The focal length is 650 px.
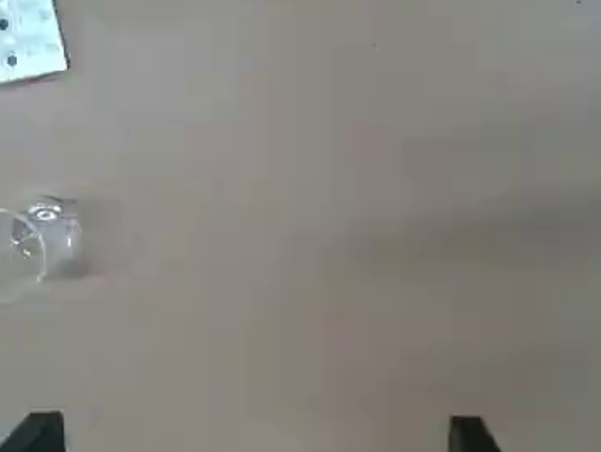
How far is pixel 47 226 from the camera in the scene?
0.617m

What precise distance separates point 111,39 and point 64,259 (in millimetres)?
214

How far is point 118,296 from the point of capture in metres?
0.634

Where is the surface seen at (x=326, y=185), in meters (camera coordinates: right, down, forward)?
(0.024, -0.038, 0.615)

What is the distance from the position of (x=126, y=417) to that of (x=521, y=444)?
40.0cm

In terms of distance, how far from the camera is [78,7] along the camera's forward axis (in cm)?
58.4

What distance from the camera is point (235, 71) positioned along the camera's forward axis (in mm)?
595

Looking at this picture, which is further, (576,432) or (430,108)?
(576,432)

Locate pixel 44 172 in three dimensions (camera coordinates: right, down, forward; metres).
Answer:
(-0.242, -0.051, 0.612)

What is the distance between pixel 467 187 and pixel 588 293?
0.160m

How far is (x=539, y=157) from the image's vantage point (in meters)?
0.610

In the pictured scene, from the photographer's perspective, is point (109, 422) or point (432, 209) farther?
point (109, 422)

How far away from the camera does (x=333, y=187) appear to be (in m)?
0.615

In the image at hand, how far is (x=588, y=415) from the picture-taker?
659mm

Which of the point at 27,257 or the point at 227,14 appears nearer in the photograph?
the point at 227,14

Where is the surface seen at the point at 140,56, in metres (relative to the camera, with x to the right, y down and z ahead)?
(-0.147, -0.155, 0.592)

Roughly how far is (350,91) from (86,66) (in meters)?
0.243

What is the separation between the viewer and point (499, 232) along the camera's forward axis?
2.046 feet

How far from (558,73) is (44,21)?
0.470 m

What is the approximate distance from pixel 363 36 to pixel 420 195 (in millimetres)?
157

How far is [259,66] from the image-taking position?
59.4 centimetres
